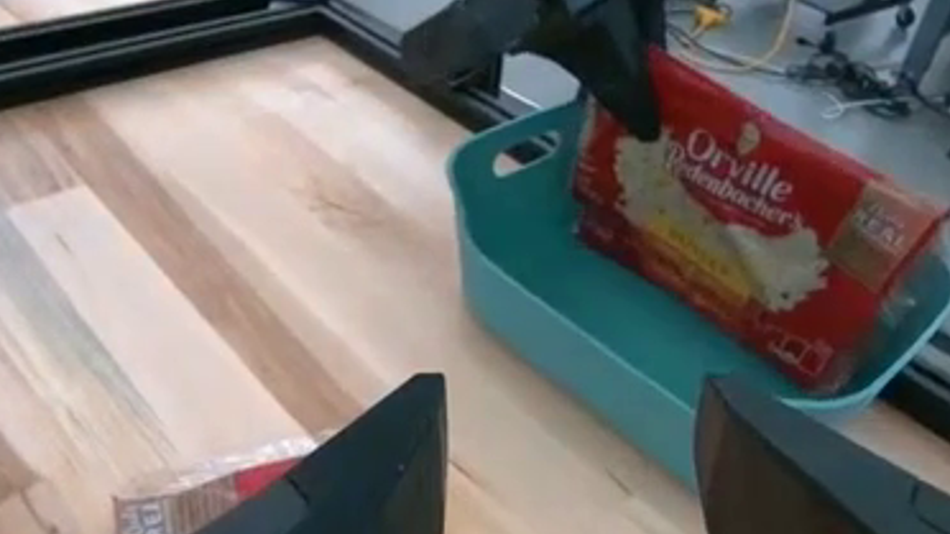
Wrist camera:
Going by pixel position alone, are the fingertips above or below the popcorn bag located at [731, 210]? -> In the 2D image, the fingertips are below the popcorn bag located at [731, 210].
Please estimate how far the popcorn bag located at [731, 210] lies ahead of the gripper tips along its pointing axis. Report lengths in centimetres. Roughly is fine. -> 28 cm along the approach axis.
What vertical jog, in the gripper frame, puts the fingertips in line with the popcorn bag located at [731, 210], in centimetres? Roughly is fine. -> You'd move 6 cm down.
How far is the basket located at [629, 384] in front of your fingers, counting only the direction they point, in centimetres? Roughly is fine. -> Around 20 cm forward.
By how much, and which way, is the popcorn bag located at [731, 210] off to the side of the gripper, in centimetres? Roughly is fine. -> It's 10 cm right.
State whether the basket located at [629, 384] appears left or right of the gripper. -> Pretty sure it's right.
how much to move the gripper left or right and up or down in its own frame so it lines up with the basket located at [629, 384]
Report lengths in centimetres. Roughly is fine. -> You'd move 4 cm right and 10 cm down.
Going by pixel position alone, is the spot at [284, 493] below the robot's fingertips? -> Yes.
